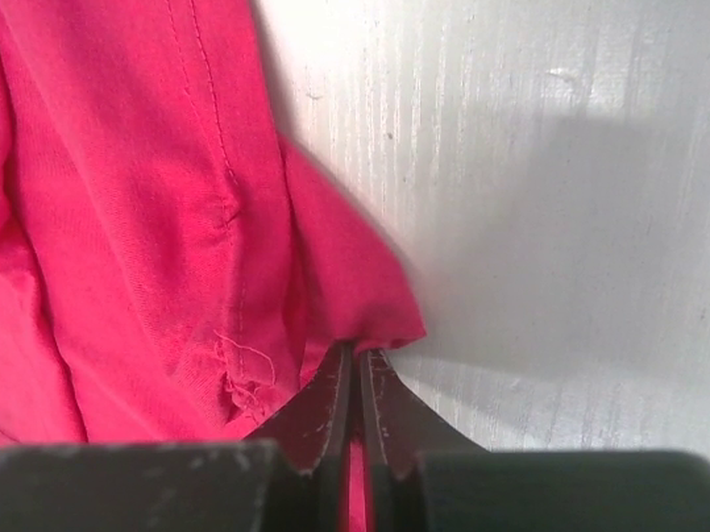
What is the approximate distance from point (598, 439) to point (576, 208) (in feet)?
0.19

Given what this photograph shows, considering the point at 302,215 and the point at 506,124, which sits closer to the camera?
the point at 506,124

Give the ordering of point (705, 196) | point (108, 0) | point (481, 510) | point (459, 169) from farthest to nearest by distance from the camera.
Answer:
point (108, 0) > point (459, 169) > point (705, 196) > point (481, 510)

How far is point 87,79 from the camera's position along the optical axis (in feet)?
0.48

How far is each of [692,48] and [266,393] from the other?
0.13 m

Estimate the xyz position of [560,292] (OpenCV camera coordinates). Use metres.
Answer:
(0.047, 0.006, 0.116)

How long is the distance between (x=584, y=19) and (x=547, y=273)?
5.1 cm

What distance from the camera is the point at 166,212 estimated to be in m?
0.15

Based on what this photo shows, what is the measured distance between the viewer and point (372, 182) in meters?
0.13

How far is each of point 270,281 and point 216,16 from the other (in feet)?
0.23

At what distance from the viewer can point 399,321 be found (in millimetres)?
134

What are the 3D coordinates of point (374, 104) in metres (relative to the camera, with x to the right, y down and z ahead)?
(0.005, -0.039, 0.125)

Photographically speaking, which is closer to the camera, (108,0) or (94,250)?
(108,0)

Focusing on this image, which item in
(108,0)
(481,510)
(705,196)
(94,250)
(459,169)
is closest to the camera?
(481,510)

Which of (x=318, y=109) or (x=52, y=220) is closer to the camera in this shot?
(x=318, y=109)

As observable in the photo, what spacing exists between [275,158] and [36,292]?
0.16m

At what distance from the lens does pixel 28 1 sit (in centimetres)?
14.5

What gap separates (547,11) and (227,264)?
0.318 ft

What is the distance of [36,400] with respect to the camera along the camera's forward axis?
27.5 cm

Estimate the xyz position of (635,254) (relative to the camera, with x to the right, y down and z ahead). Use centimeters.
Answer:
(5.8, -0.2, 10.5)

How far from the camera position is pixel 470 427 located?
140 mm

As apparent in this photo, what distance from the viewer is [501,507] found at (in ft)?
0.10

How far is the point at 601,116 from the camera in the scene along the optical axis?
10.1 centimetres
